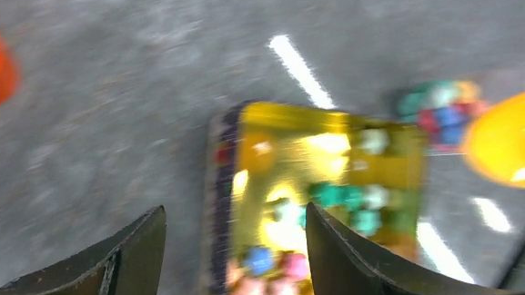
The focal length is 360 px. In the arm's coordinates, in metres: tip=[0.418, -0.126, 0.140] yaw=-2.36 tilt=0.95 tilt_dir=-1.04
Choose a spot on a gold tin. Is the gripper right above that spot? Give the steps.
Gold tin: pixel (271, 149)
Going straight down, the gripper lands at: (180, 197)
Error right in the picture ~ 0.075 m
Error up in the picture ~ 0.038 m
Picture right, in the arm's axes = (cos(yaw), sin(yaw)) = (cos(-2.36), sin(-2.36)) = (-0.710, -0.704)
Picture up, in the arm's axes = (-sin(yaw), cos(yaw)) = (0.704, -0.710)
Move = error right * picture right + error up * picture up = 0.075 * (-0.710, -0.704) + 0.038 * (0.704, -0.710) = (-0.026, -0.080) m
New position = tip + move = (0.418, -0.126) + (-0.026, -0.080) = (0.392, -0.206) m
Distance to move = sqrt((-0.026)**2 + (-0.080)**2) = 0.084 m
Lined up (within 0.02 m)? 0.084 >= 0.02, so no
